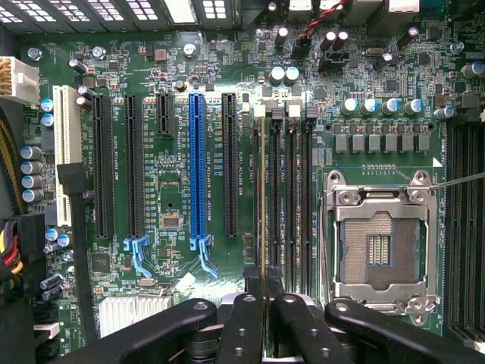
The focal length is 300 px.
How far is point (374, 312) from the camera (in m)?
0.10
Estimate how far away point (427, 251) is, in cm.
19.2
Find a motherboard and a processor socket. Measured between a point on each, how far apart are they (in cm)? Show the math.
Motherboard: pixel (173, 76), depth: about 19.2 cm
Processor socket: pixel (378, 251), depth: about 19.3 cm
Gap in the image plane: about 17.5 cm
Depth gap = 19.3 - 19.2 = 0.1 cm
Straight-line distance = sqrt(gap in the image plane^2 + depth gap^2) = sqrt(17.5^2 + 0.1^2) = 17.5 cm
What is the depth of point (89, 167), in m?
0.20
